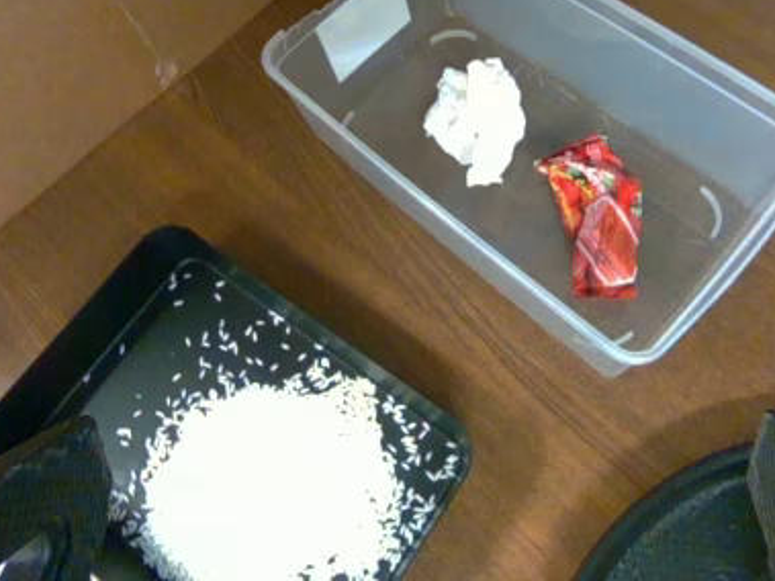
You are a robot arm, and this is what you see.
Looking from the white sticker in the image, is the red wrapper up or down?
down

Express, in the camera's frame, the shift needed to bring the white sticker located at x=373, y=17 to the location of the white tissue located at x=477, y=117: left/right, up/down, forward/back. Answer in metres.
right by 0.078 m, down by 0.080 m and back by 0.024 m

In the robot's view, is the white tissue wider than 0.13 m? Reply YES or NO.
NO

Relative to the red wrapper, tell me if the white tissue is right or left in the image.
left

